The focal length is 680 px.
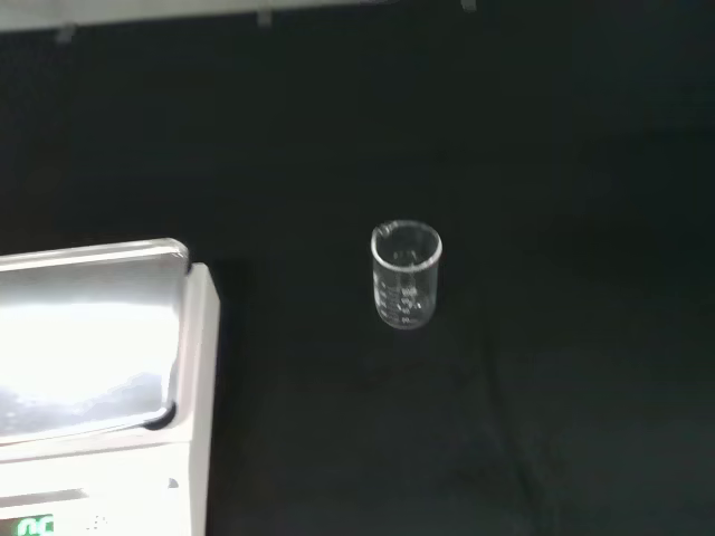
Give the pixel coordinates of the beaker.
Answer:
(406, 274)

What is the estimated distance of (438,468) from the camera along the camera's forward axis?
0.475 m

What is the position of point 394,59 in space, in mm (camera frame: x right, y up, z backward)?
(41, 249, -812)

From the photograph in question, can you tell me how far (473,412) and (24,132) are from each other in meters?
0.574

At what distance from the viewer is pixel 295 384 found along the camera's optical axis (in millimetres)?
525

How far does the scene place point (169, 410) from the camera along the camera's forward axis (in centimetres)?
43.5

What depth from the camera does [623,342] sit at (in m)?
0.536

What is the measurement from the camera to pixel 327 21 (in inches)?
34.41

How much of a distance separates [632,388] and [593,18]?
530 mm

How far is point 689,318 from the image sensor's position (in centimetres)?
54.8

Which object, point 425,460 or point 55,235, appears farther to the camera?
point 55,235

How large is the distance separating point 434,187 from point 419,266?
0.184 metres

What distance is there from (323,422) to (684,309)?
0.995 feet

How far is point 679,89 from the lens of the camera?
745mm

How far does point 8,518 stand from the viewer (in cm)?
41.3

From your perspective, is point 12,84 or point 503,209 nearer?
point 503,209

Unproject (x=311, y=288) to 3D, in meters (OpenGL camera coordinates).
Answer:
(-0.043, -0.017, -0.587)

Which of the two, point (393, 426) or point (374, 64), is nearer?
point (393, 426)
